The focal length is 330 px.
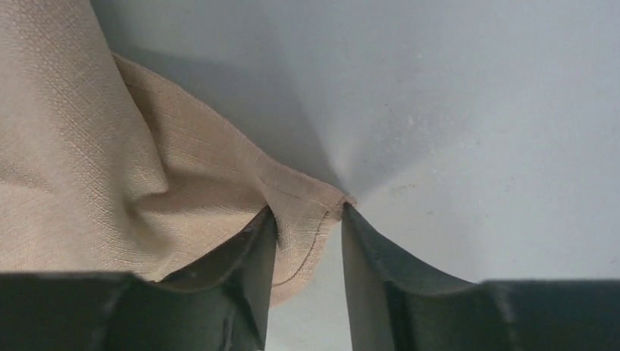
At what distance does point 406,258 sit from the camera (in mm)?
88

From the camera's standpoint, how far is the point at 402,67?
114 mm

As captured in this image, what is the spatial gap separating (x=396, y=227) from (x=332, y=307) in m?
0.071

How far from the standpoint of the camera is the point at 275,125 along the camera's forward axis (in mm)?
126

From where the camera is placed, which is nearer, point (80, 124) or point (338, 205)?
point (80, 124)

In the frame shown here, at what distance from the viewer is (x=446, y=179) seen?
141mm

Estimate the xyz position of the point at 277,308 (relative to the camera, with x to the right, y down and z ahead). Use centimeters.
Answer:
(-1.9, 7.9, 19.3)

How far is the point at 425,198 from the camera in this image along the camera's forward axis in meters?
0.147

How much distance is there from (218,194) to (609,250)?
200 millimetres

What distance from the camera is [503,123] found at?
4.96 inches

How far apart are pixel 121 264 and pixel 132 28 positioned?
0.338 ft

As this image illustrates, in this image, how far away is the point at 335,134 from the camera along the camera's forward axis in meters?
0.128

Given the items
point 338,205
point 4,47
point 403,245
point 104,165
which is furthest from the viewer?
point 403,245

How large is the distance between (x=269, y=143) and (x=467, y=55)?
0.256 ft

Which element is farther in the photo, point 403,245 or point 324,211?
point 403,245

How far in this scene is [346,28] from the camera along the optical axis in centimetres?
10.6

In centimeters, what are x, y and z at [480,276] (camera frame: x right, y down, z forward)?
(9.4, 5.6, 17.9)

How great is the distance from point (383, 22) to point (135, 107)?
0.089 meters

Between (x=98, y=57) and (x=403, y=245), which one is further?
(x=403, y=245)

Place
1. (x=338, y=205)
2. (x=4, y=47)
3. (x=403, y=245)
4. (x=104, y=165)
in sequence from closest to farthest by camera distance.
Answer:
(x=4, y=47), (x=104, y=165), (x=338, y=205), (x=403, y=245)

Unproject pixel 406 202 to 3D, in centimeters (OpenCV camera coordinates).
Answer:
(4.4, 1.2, 14.8)

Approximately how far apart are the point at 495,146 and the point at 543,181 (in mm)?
33

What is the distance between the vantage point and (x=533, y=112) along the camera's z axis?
124 millimetres
